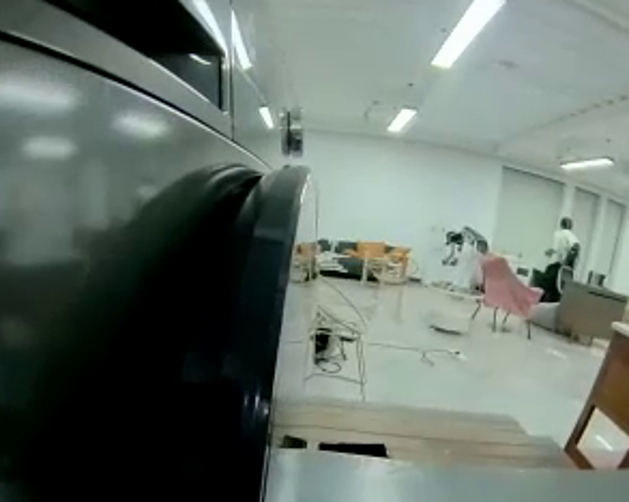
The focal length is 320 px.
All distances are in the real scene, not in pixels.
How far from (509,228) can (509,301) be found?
3.02 metres

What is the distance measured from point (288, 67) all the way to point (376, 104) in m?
1.51

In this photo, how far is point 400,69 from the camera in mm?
3955

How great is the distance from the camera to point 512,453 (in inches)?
43.37

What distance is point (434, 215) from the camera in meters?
5.98

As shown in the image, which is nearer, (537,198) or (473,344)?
(473,344)

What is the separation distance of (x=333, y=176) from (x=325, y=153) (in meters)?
0.45

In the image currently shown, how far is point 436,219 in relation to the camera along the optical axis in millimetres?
5982

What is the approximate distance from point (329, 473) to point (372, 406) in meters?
0.68

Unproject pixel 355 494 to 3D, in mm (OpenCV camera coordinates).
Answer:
(126, 630, 690)

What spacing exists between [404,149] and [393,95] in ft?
4.45

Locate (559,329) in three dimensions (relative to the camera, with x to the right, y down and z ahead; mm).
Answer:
(3458, 875, 3967)

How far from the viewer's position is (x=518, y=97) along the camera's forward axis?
397.8 centimetres

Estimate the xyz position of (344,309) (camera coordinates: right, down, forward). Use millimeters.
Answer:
(364, 688, 3820)

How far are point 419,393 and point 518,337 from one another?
2.43 meters

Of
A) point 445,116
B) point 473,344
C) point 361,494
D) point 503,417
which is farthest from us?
point 445,116

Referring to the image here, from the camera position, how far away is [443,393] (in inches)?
77.80

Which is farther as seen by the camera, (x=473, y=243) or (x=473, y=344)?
(x=473, y=243)

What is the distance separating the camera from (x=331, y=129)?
5.96 metres

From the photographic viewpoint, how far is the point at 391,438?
116.5 cm

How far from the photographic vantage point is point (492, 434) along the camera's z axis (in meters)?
1.26

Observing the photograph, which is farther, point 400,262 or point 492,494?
point 400,262

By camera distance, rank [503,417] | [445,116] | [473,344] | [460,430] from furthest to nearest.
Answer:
1. [445,116]
2. [473,344]
3. [503,417]
4. [460,430]
